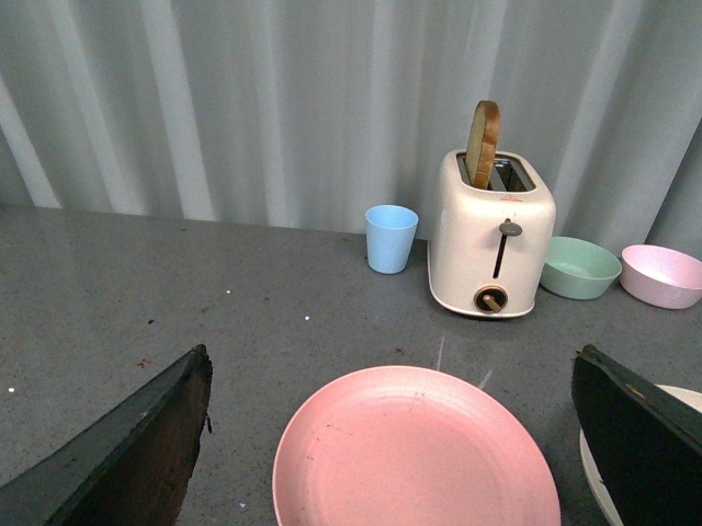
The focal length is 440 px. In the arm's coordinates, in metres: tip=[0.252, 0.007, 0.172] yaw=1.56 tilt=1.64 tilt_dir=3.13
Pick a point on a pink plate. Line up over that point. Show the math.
Pink plate: pixel (417, 456)
Spot straight below the gripper: below the picture
Error right in the picture ≈ 0.058 m
Error up in the picture ≈ 0.196 m
Picture right, in the arm's axes = (cos(yaw), sin(yaw)) = (cos(1.56), sin(1.56)) = (0.011, 1.000)
Picture up, in the arm's axes = (-sin(yaw), cos(yaw)) = (-1.000, 0.011)
Move = error right × picture right + error up × picture up = 0.058 × (0.011, 1.000) + 0.196 × (-1.000, 0.011) = (-0.195, 0.060) m
New position = tip + move = (0.252, 0.007) + (-0.195, 0.060) = (0.057, 0.067) m
Distance to move = √((-0.195)² + 0.060²) = 0.204 m
Already lined up (within 0.02 m)? 0.204 ≥ 0.02, so no
